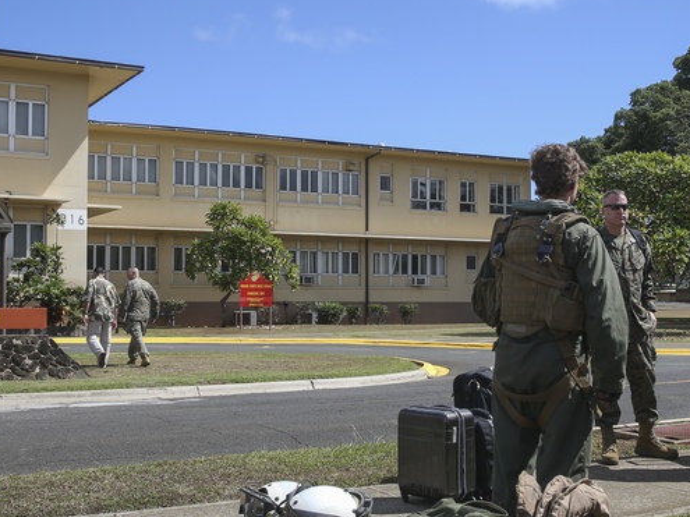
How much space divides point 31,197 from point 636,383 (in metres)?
24.4

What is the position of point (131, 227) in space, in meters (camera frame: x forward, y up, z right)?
(38.79, 1.16, -8.10)

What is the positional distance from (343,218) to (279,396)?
29910 millimetres

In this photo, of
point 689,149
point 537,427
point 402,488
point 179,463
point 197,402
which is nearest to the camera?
point 537,427

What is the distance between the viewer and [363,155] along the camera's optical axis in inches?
1702

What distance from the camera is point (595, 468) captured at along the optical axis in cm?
734

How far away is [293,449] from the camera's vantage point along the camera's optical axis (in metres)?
8.72

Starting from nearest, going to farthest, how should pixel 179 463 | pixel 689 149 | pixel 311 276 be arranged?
pixel 179 463
pixel 311 276
pixel 689 149

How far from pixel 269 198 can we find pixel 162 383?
91.7ft

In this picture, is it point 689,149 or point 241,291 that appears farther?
point 689,149

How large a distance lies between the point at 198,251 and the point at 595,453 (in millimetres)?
29269

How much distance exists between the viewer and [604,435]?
7825 millimetres

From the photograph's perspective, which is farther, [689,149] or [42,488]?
[689,149]

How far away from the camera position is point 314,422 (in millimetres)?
10540

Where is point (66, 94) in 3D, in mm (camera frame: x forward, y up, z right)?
(30332, 4871, -8246)

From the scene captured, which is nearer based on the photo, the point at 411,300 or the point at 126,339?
the point at 126,339

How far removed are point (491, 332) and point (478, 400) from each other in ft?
85.3

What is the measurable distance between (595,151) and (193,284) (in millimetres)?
28802

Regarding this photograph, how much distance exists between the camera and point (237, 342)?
26.8 m

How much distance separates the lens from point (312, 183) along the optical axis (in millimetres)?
43122

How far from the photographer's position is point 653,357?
25.9ft

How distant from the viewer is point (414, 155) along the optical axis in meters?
44.1

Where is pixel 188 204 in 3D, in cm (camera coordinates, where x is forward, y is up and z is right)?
(4053, 216, -621)
